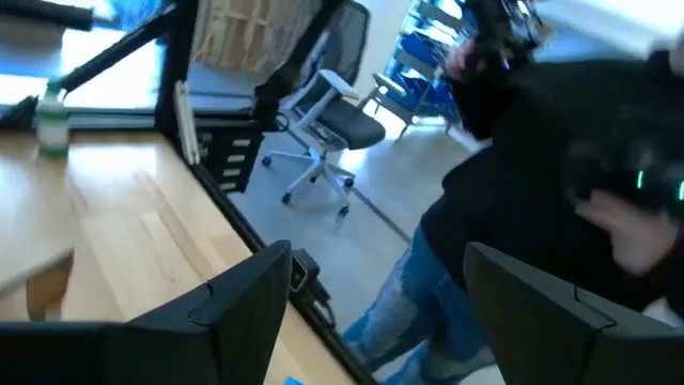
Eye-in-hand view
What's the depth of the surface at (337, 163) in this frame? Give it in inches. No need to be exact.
Roughly 112 inches from the viewpoint.
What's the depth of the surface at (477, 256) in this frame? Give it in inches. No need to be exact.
Roughly 4 inches from the viewpoint.
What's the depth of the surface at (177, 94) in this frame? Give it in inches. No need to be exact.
Roughly 25 inches from the viewpoint.
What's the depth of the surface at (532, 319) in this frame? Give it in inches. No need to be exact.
Roughly 3 inches from the viewpoint.
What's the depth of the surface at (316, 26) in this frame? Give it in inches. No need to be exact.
Roughly 32 inches from the viewpoint.
